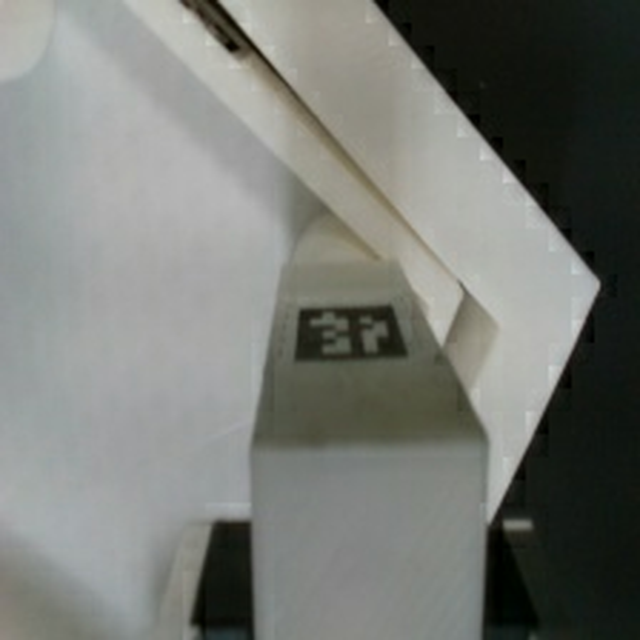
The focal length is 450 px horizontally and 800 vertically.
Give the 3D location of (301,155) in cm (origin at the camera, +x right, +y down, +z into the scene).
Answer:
(-0.6, -2.4, 11.8)

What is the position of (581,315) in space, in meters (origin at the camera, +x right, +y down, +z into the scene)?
(0.072, 0.000, 0.127)

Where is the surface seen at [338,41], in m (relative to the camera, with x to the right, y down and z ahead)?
(0.003, -0.038, 0.112)

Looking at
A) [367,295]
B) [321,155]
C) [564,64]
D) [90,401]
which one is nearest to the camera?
[367,295]

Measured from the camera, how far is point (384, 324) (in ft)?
0.28

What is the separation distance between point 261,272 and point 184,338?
3.0 centimetres

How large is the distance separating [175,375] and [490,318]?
0.10 meters

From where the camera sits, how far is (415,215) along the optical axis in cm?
12.1

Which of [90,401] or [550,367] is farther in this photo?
[90,401]

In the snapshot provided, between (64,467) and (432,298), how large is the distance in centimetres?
13.6

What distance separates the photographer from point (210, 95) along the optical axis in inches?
5.56

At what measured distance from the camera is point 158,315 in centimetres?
15.5

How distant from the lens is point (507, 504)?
170mm

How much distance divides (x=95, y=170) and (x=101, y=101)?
1.3cm

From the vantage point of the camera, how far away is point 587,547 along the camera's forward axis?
0.569ft

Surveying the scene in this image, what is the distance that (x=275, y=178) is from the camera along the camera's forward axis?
146 millimetres

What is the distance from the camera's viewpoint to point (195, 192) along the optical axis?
147 mm

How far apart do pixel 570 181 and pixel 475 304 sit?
0.160 ft

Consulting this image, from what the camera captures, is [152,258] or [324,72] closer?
[324,72]

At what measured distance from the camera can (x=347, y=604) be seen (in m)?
0.06

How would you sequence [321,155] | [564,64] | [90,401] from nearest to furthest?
[321,155], [564,64], [90,401]

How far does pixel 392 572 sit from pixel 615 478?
0.481ft

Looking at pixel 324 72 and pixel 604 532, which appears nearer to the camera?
pixel 324 72
